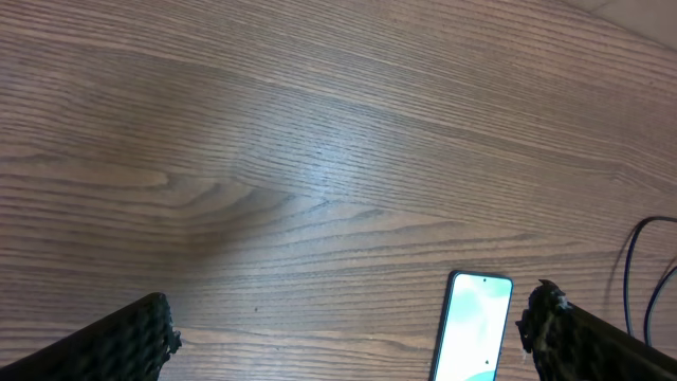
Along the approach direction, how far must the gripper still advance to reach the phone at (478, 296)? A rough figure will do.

~0.20 metres

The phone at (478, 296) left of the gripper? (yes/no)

no

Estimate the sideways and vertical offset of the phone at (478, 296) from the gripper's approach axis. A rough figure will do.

right 0.14 metres, down 0.18 metres

